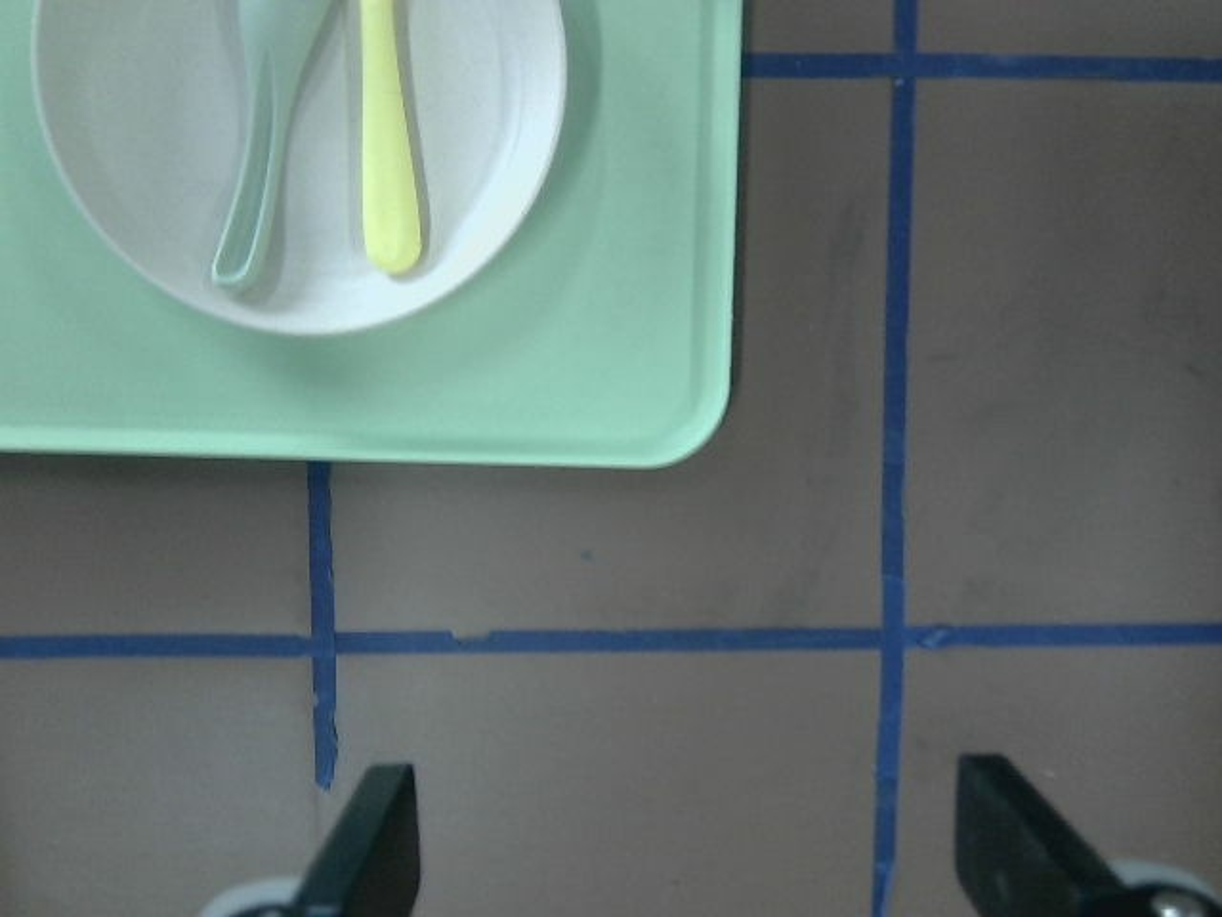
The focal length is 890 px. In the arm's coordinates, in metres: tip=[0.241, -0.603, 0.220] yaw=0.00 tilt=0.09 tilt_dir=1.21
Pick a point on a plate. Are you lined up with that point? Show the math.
Plate: at (138, 77)
Where the gripper would land: (631, 588)
Offset right in the image: about -0.190 m
Offset up in the image: about 0.212 m
Image right, in the arm's axes = (cos(yaw), sin(yaw)) = (cos(0.00), sin(0.00)) = (1.000, 0.000)
Image up, in the arm's axes = (-sin(yaw), cos(yaw)) = (0.000, 1.000)
Move = offset right * image right + offset up * image up = -0.190 * (1.000, 0.000) + 0.212 * (0.000, 1.000) = (-0.190, 0.212) m
Target = tip + move = (0.241, -0.603) + (-0.190, 0.212) = (0.051, -0.391) m
Distance to move = sqrt((-0.190)^2 + 0.212^2) = 0.285 m
Lined up (within 0.02 m)? 0.285 >= 0.02, so no
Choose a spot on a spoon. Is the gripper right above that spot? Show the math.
Spoon: at (256, 195)
Where the gripper would land: (631, 588)
Offset right in the image: about -0.148 m
Offset up in the image: about 0.166 m
Image right, in the arm's axes = (cos(yaw), sin(yaw)) = (cos(0.00), sin(0.00)) = (1.000, 0.000)
Image up, in the arm's axes = (-sin(yaw), cos(yaw)) = (0.000, 1.000)
Move = offset right * image right + offset up * image up = -0.148 * (1.000, 0.000) + 0.166 * (0.000, 1.000) = (-0.148, 0.166) m
Target = tip + move = (0.241, -0.603) + (-0.148, 0.166) = (0.093, -0.437) m
Distance to move = sqrt((-0.148)^2 + 0.166^2) = 0.222 m
Lined up (within 0.02 m)? 0.222 >= 0.02, so no
